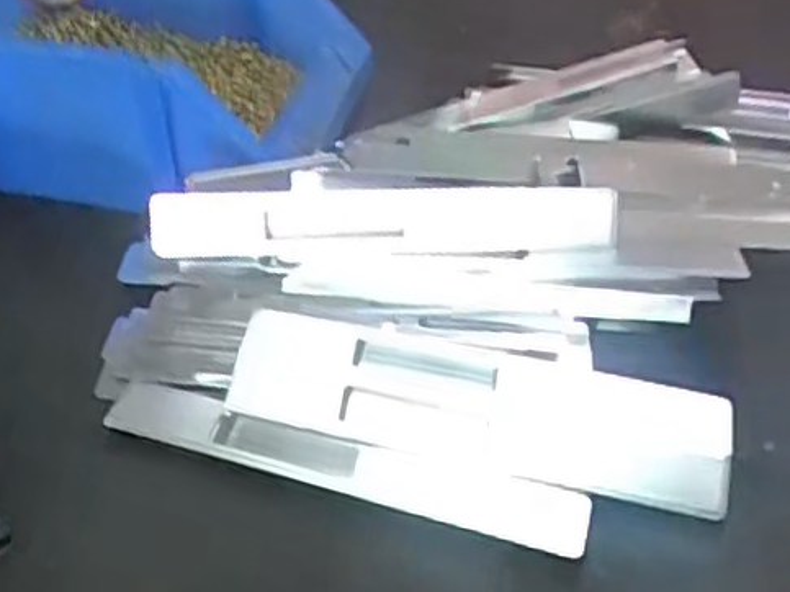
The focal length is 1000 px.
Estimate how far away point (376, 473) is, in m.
0.42
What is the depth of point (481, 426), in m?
0.43
